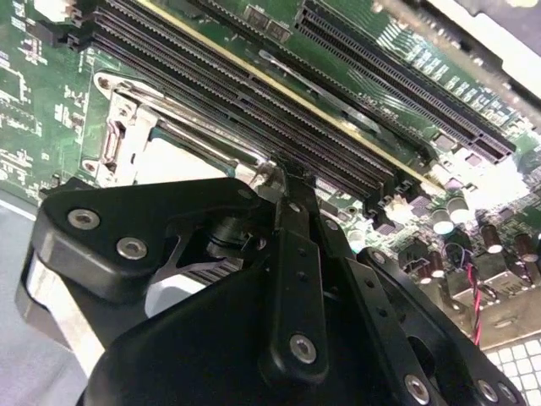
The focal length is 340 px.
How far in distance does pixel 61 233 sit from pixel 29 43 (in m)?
0.120

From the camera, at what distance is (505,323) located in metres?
0.154

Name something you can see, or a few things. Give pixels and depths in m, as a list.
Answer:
- cpu cover (128, 119): 0.146 m

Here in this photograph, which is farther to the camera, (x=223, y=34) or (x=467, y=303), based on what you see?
(x=467, y=303)

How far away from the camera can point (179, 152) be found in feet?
0.502

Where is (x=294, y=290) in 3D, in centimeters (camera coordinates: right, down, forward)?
(0.6, 2.0, 7.5)

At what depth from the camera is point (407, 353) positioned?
0.238 feet

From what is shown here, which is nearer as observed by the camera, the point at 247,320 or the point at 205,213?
the point at 247,320

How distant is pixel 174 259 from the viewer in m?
0.095

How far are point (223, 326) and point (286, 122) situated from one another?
0.091m

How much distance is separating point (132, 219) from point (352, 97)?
0.298 ft

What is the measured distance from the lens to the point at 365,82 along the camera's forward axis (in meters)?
0.122

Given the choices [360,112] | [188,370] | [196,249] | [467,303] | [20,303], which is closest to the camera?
[188,370]

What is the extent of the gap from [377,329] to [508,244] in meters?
0.120

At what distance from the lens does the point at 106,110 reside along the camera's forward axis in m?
0.153

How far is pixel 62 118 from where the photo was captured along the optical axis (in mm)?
163

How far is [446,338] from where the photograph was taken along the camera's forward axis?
0.090m

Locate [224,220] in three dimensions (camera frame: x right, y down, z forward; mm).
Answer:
(-14, 6, 106)
